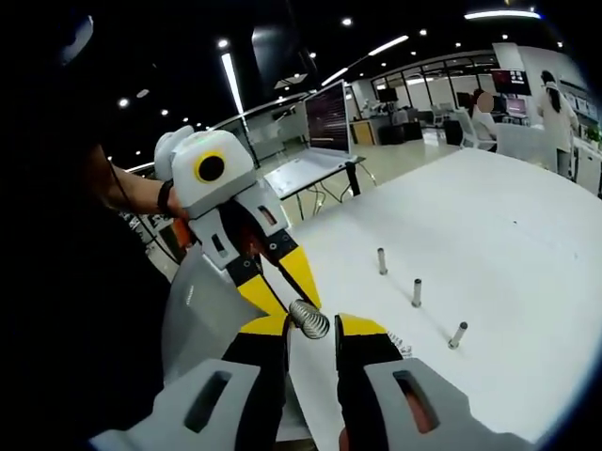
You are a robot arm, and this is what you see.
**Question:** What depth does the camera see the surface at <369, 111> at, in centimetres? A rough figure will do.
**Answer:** approx. 460 centimetres

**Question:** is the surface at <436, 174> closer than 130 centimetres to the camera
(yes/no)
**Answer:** yes

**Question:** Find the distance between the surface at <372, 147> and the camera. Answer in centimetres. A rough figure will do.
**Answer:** approx. 454 centimetres

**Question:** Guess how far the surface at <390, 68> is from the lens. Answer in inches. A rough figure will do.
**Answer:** approx. 155 inches

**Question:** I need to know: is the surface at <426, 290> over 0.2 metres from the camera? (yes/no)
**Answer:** yes

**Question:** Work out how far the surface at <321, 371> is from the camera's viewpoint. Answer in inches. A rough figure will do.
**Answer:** approx. 9 inches

